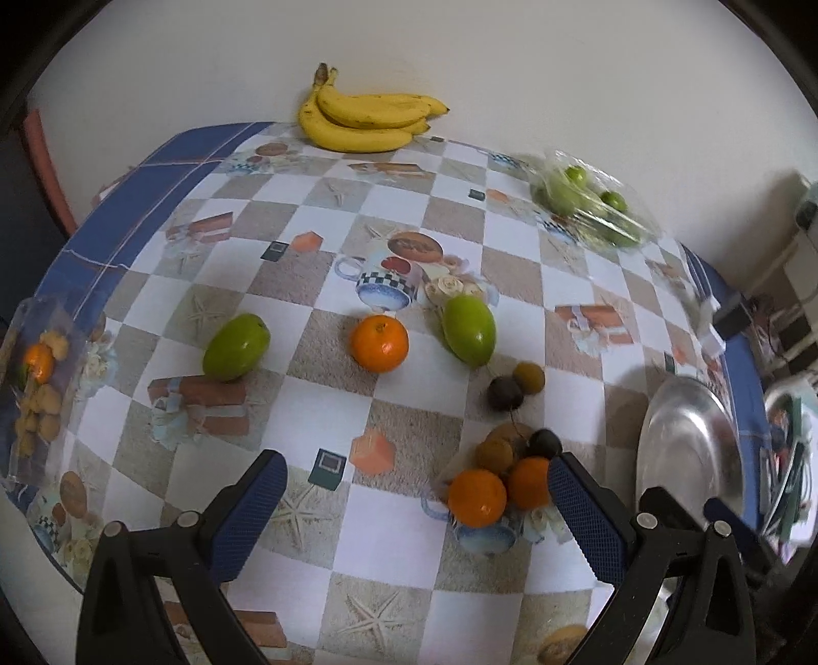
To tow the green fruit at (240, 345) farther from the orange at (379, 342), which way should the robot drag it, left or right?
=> Left.
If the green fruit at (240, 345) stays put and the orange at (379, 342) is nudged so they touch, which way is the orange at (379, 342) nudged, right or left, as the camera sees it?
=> Left.
